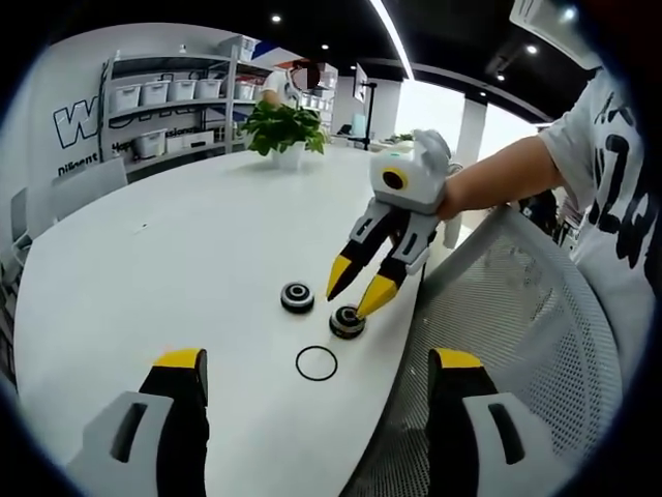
(1) Starting at the middle of the photo, does the path to the bare forearm at (494, 185) head away from or towards the right border? Return JSON.
Solution: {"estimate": "towards"}
(2) If the potted plant at (286, 129) is going to bump into the bare forearm at (494, 185) by moving sideways, it has to move which way in the picture, left or right? Return JSON.
Solution: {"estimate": "right"}
(3) If pixels are streamed from the bottom row upward, does the bare forearm at (494, 185) arrive after the small metal wheel at (297, 299)? Return JSON.
Solution: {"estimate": "yes"}
(4) If a horizontal line sweeps up the photo from its bottom edge, which would it touch first, the bare forearm at (494, 185) or the small metal wheel at (297, 299)? Return JSON.
Solution: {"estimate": "the small metal wheel"}
(5) In the OpenGL convention, where the camera looks down the negative z axis, which object has the more negative z value, the potted plant at (286, 129) or the small metal wheel at (297, 299)? Return JSON.
Solution: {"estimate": "the potted plant"}
